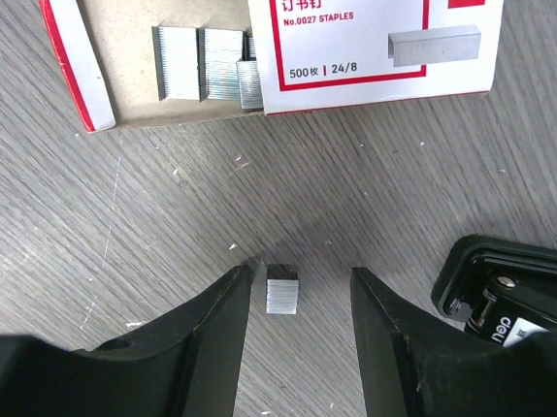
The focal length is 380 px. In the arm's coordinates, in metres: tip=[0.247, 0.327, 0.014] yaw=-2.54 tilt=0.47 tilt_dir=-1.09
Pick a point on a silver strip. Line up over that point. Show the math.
Silver strip: at (456, 43)
Going straight down, the gripper lands at: (299, 272)
Offset right in the image: about 0.044 m
Offset up in the image: about 0.082 m
Image right, in the arm's axes = (cos(yaw), sin(yaw)) = (cos(-2.54), sin(-2.54)) = (-0.824, -0.566)
Image up, in the arm's axes = (-sin(yaw), cos(yaw)) = (0.566, -0.824)
Move = offset right * image right + offset up * image up = 0.044 * (-0.824, -0.566) + 0.082 * (0.566, -0.824) = (0.010, -0.092) m
Target = tip + move = (0.247, 0.327) + (0.010, -0.092) = (0.257, 0.235) m
Length of the move = sqrt(0.010^2 + (-0.092)^2) = 0.093 m
Lined up before moving (within 0.02 m)? 0.093 >= 0.02, so no
